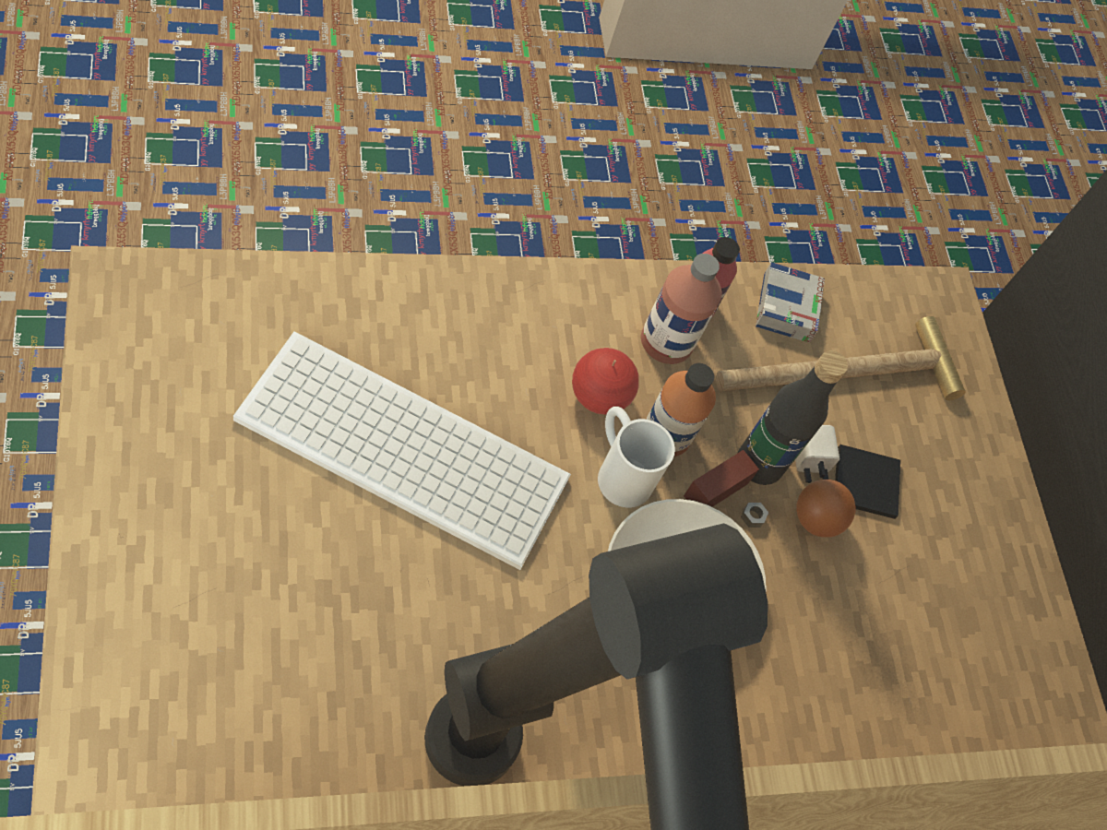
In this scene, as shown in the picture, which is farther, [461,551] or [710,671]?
[461,551]

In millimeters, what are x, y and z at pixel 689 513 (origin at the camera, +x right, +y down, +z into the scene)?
(154, 111, 1504)

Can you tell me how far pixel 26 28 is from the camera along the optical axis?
98.53 inches

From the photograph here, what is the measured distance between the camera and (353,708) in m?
1.35

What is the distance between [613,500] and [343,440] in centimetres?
31.0

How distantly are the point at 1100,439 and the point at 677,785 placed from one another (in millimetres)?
1125

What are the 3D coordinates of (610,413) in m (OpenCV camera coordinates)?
(0.064, -0.002, 1.505)

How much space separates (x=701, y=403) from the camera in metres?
1.47

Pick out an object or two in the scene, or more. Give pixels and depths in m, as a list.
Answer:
- tile (870, 480): 1.592 m
- box (791, 302): 1.673 m

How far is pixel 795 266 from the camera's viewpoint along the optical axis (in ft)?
5.71

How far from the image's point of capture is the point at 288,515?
143.2 cm

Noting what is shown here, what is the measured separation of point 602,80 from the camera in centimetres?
273.2

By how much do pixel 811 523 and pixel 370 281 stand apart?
23.31 inches

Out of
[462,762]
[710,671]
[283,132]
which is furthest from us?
[283,132]

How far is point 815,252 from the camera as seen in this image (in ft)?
8.60

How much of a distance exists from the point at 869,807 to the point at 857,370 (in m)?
0.74

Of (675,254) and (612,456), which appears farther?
(675,254)

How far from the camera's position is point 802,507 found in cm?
151.8
